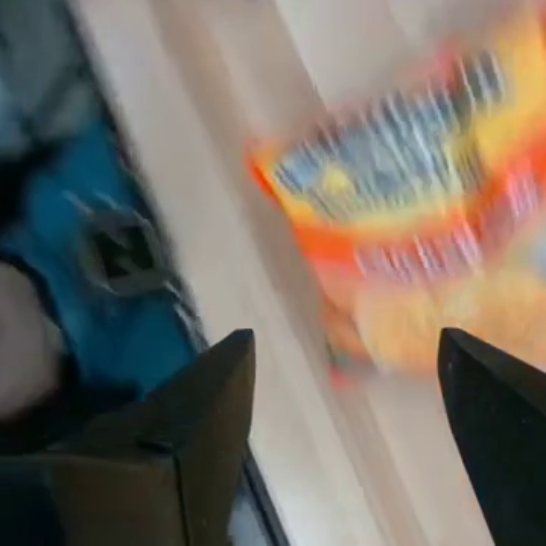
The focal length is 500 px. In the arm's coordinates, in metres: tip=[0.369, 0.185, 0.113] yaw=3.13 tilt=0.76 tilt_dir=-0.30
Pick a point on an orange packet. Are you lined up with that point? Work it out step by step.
Orange packet: at (496, 228)
Going straight down, the gripper lands at: (503, 303)
Offset right in the picture ~ -0.002 m
Offset up in the picture ~ 0.024 m
Picture right, in the arm's axes = (cos(yaw), sin(yaw)) = (cos(3.13), sin(3.13)) = (-1.000, 0.012)
Picture up, in the arm's axes = (-sin(yaw), cos(yaw)) = (-0.012, -1.000)
Move = offset right * picture right + offset up * picture up = -0.002 * (-1.000, 0.012) + 0.024 * (-0.012, -1.000) = (0.002, -0.024) m
New position = tip + move = (0.369, 0.185) + (0.002, -0.024) = (0.371, 0.161) m
Distance to move = sqrt(0.002**2 + (-0.024)**2) = 0.024 m
Lined up (within 0.02 m)? 0.024 >= 0.02, so no
